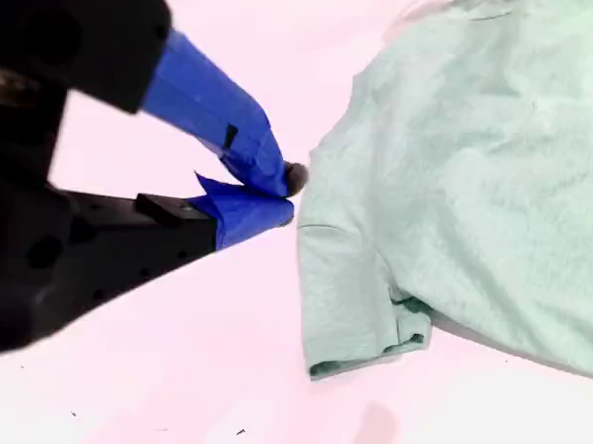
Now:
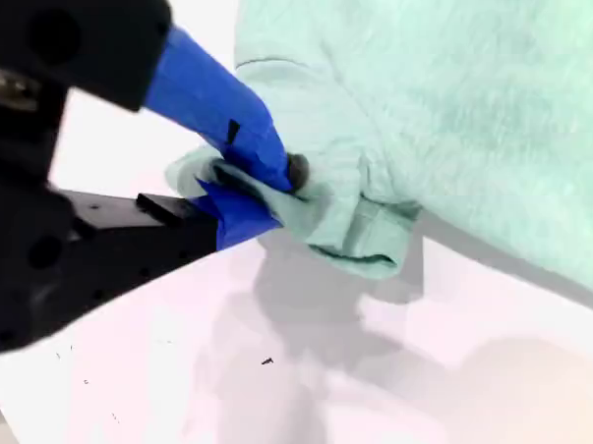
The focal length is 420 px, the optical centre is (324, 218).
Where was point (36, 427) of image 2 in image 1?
out of view
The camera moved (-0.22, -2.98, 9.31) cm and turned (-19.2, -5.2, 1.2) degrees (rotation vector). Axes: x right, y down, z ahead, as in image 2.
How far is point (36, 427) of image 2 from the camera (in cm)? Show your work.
Same point in image 1: out of view, so can't triangulate
Estimated depth ≈ 21.4 cm
